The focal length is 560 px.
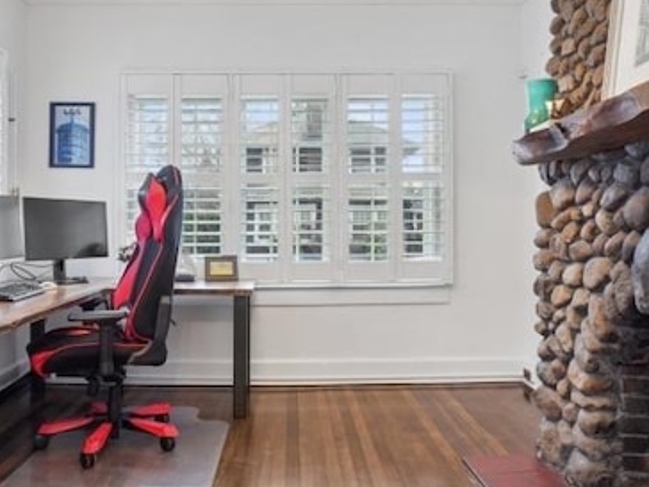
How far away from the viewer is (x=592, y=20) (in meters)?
2.27

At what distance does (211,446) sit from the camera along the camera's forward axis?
2.84 meters

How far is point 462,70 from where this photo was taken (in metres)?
3.96

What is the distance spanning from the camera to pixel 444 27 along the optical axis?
394cm

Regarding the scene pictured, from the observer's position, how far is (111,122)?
12.5ft

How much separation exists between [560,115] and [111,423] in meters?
2.53

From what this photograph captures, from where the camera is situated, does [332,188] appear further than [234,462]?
Yes

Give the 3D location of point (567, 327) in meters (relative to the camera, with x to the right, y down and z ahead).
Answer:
(1.02, 0.35, 2.43)

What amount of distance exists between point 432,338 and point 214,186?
1849mm

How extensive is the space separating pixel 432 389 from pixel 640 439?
1649 mm

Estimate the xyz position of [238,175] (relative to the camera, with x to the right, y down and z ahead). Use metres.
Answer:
(-0.60, -0.47, 3.85)

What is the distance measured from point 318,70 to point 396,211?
1121mm

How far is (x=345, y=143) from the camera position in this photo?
3.88m

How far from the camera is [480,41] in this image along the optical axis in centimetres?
395

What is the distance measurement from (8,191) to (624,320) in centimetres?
356

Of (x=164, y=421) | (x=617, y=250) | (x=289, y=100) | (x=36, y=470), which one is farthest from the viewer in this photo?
(x=289, y=100)

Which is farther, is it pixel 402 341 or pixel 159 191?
pixel 402 341

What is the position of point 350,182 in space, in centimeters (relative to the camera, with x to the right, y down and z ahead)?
(17, -42, 389)

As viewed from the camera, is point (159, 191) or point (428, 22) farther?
point (428, 22)

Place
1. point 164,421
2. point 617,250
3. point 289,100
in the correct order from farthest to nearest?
1. point 289,100
2. point 164,421
3. point 617,250

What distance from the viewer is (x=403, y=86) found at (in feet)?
12.8

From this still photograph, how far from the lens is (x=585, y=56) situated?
2.32m

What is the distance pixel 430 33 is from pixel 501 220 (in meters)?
1.40
